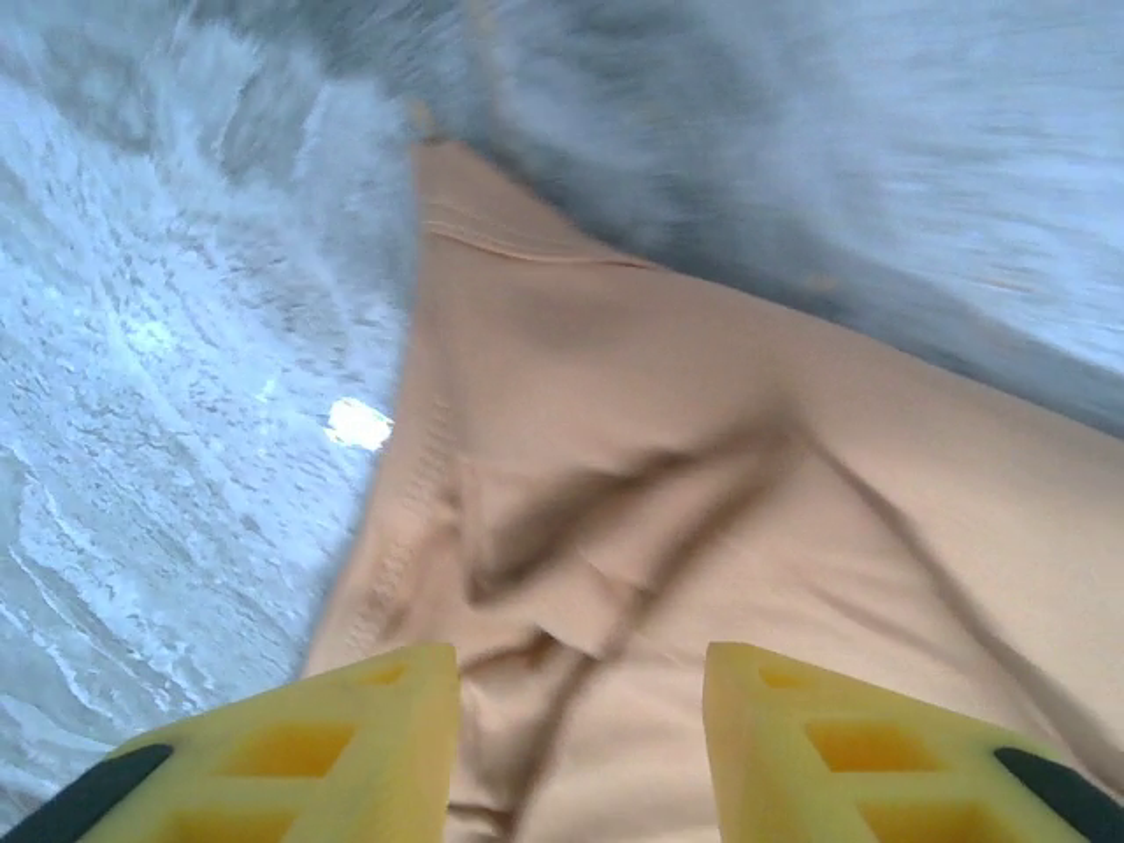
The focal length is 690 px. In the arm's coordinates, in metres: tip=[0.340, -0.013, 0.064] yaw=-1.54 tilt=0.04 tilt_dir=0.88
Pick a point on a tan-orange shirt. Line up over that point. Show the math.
Tan-orange shirt: pixel (703, 457)
Spot straight below the gripper: (587, 514)
Offset right in the image ≈ 0.021 m
Offset up in the image ≈ 0.012 m
Image right, in the arm's axes = (cos(yaw), sin(yaw)) = (cos(-1.54), sin(-1.54)) = (0.031, -1.000)
Image up, in the arm's axes = (-sin(yaw), cos(yaw)) = (1.000, 0.031)
Move = offset right × image right + offset up × image up = 0.021 × (0.031, -1.000) + 0.012 × (1.000, 0.031) = (0.013, -0.021) m
Goal = tip + move = (0.340, -0.013) + (0.013, -0.021) = (0.353, -0.034) m
Distance to move = √(0.013² + (-0.021)²) = 0.025 m
Lined up before moving (within 0.02 m)? 0.025 ≥ 0.02, so no
